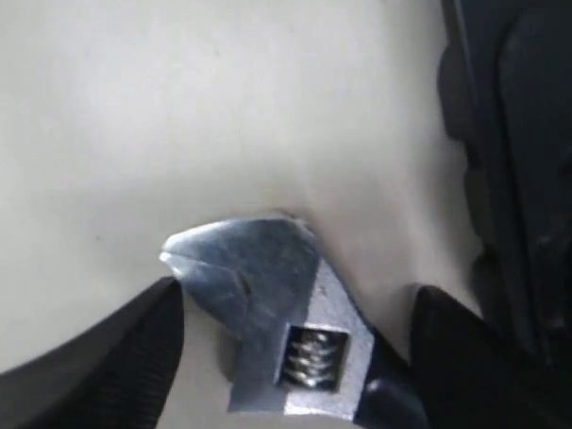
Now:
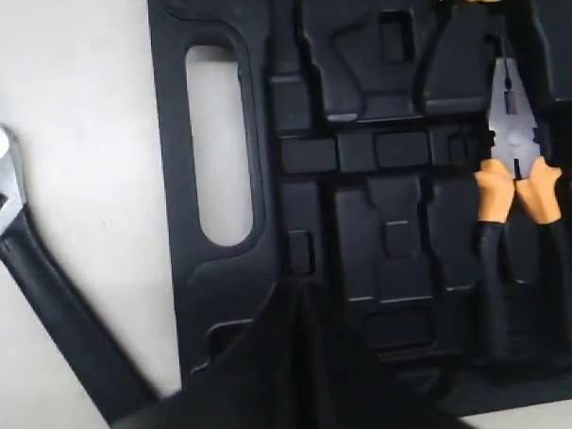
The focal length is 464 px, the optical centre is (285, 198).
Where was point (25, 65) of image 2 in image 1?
out of view
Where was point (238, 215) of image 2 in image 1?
out of view
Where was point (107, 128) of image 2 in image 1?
out of view
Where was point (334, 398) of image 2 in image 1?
on the gripper
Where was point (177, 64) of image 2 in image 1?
out of view
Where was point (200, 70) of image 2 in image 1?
out of view
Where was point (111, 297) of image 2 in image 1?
[329, 131]
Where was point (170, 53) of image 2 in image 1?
out of view
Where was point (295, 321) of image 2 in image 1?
on the gripper
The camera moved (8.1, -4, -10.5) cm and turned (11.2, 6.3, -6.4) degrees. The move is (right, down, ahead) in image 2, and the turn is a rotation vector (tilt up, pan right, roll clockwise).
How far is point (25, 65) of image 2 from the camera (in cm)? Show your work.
Match in image 1: out of view, so can't triangulate
Depth ~ 22.2 cm
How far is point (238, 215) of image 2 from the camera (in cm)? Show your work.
Match in image 1: out of view, so can't triangulate
Depth ~ 23.0 cm
